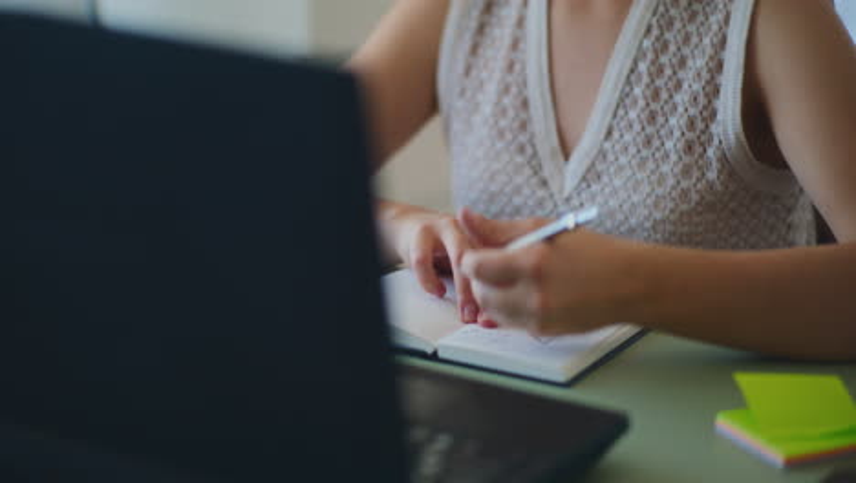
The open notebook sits 105.5 centimeters from the camera.
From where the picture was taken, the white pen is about 100.8 centimeters away.
